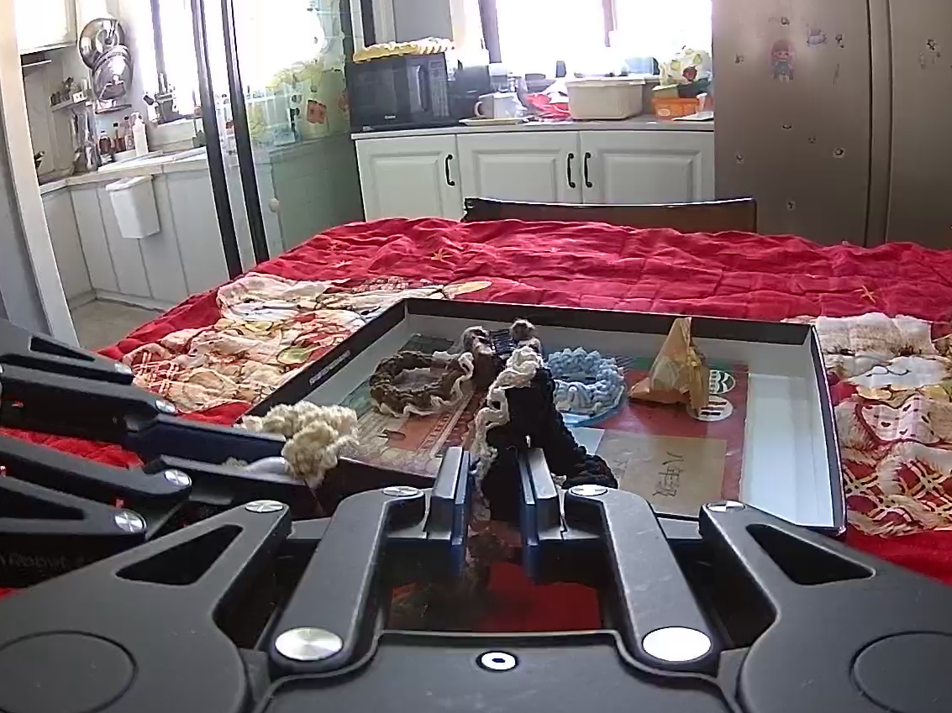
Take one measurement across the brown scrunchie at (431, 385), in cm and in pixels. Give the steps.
True span ≈ 6.8 cm
Edges: (369, 386), (467, 376)
Span in the image = √((467 - 369)² + (386 - 376)²) = 99 px
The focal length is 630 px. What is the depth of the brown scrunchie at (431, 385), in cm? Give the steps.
Depth = focal length · true span / span in the image = 630 · 6.8 / 99 = 43.3 cm
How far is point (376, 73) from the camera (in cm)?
224.8
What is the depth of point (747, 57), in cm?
133.6
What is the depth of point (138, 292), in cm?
310.8
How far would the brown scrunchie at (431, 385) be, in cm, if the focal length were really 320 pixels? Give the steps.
Depth = focal length · true span / span in the image = 320 · 6.8 / 99 = 22.0 cm
